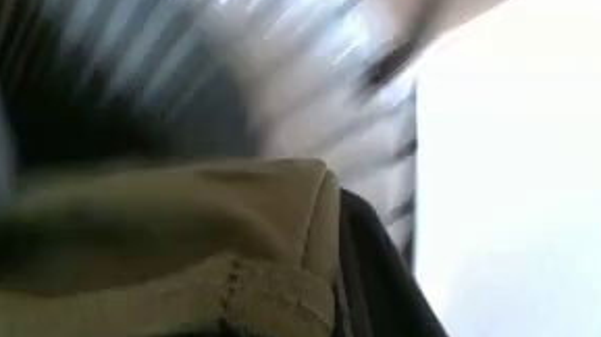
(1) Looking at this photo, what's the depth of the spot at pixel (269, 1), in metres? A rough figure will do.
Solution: 0.47 m
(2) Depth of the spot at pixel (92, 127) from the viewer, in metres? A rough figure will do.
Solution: 0.62 m
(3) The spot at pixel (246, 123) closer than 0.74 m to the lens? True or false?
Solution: True
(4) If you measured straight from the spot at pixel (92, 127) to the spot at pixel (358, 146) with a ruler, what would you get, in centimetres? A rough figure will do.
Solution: 29 cm
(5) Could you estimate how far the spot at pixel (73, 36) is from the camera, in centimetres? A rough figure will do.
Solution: 59 cm
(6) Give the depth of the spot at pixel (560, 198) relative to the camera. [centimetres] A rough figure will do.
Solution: 74 cm
